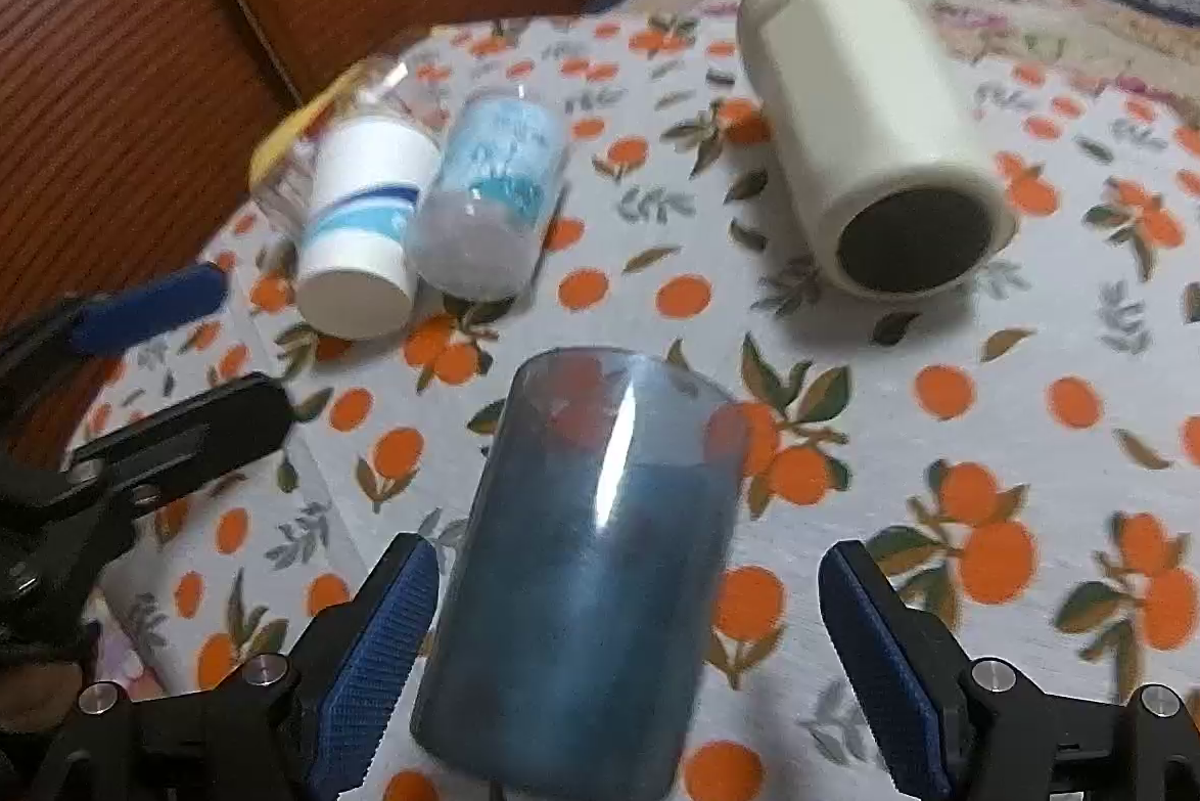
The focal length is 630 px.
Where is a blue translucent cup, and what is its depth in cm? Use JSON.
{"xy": [562, 672], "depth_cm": 11.4}
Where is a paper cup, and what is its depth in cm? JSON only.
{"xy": [375, 164], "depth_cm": 24.3}
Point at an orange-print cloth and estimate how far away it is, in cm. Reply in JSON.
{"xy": [1136, 459], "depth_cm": 15.5}
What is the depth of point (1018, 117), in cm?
25.5
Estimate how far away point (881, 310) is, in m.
0.212
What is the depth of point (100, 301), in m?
0.157
